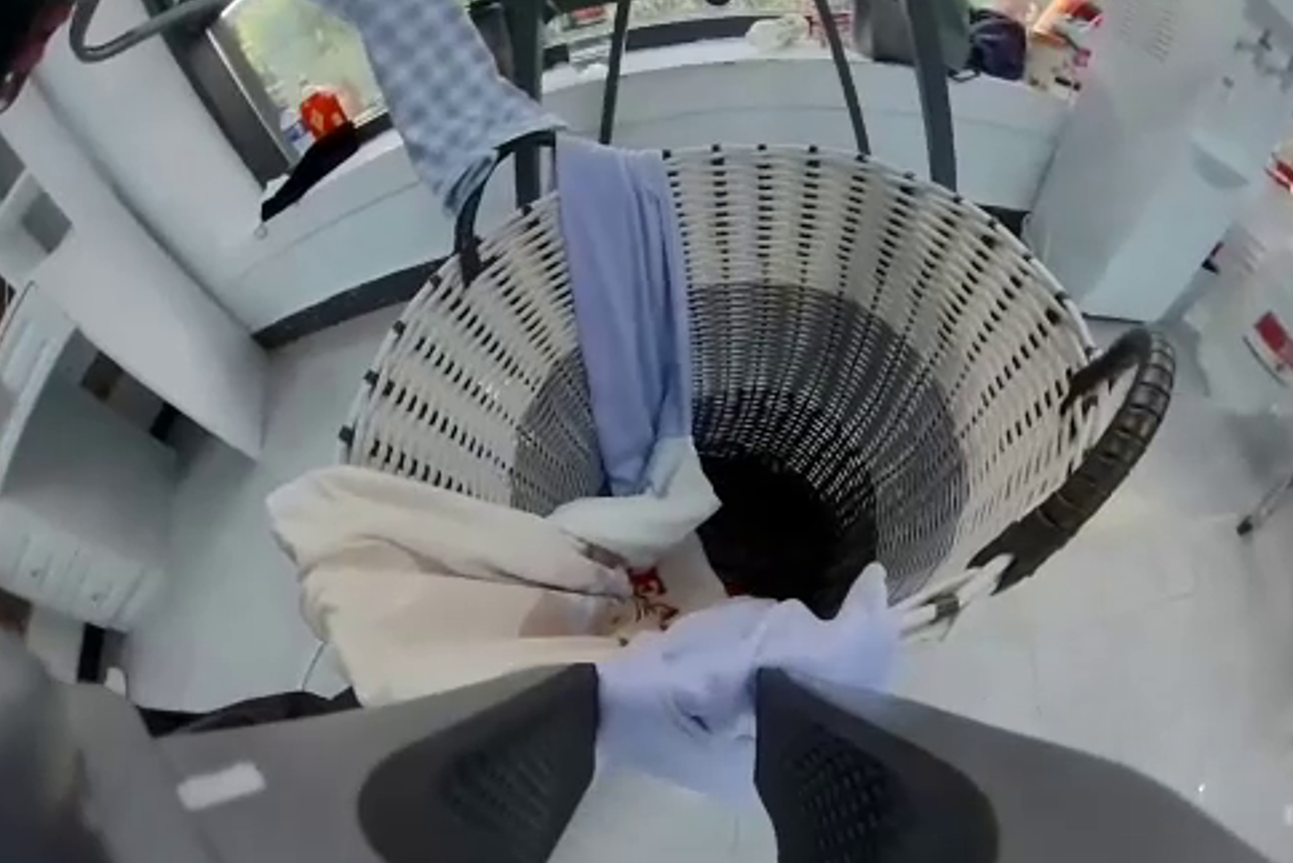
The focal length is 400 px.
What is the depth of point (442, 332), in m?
0.24
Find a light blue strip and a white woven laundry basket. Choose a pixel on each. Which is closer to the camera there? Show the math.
Light blue strip: at (621, 313), depth: about 34.7 cm
White woven laundry basket: at (949, 313), depth: about 27.1 cm
Comparison: 27.1 < 34.7
Answer: white woven laundry basket
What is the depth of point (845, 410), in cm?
45.3
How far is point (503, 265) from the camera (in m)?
0.27
